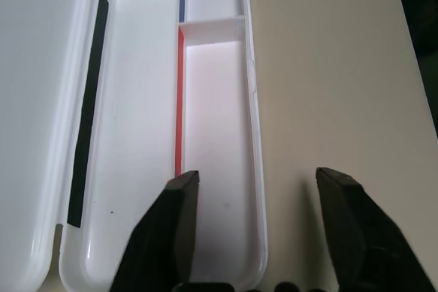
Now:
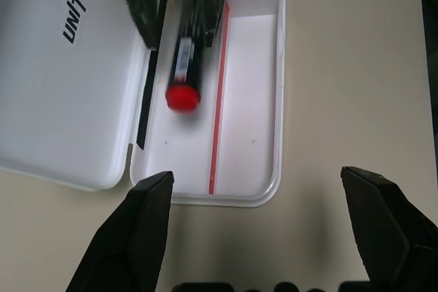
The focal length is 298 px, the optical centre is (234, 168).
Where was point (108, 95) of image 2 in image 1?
[22, 160]
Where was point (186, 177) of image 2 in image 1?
hidden
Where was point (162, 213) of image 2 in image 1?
on the gripper
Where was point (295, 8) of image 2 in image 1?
[264, 33]
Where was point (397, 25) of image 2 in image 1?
[385, 50]
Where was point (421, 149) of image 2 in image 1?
[437, 201]
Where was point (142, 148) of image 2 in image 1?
[77, 225]
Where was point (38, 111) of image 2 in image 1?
out of view
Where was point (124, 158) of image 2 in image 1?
[49, 246]
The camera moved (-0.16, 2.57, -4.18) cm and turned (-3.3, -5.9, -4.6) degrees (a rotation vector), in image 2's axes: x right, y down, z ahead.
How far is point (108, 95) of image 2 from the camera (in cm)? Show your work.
Same point in image 1: (22, 160)
Lens distortion: small
With the camera's turn undone = (22, 160) rotated by (3.3, 5.9, 4.6) degrees = (66, 129)
Shift in x = 66 - 108 = -42 px
Pixels from centre = 66 - 234 = -168 px
Depth = (focal length · move right - pixels from centre · move ahead) / shift = (298 · (-0.16) - (-168) · (-4.18)) / (-42) = (-47.68 - 702.24) / (-42) = -749.92 / (-42) = 17.9 cm
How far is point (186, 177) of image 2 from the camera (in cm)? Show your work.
Same point in image 1: hidden, so can't triangulate
Depth ≈ 17.7 cm
